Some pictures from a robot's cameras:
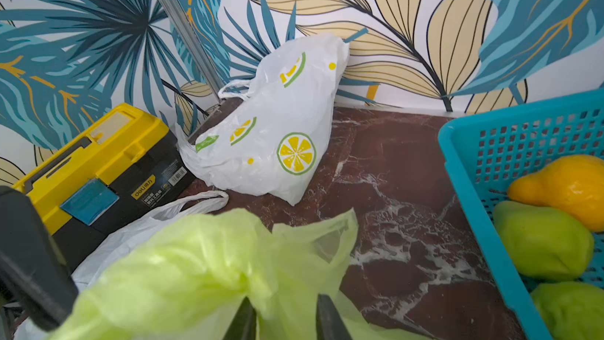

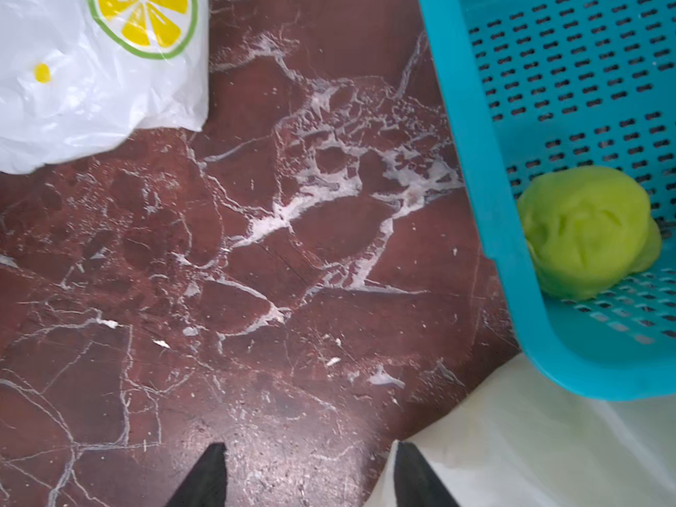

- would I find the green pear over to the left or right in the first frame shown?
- Right.
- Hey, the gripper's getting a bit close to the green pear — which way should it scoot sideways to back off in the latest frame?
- Left.
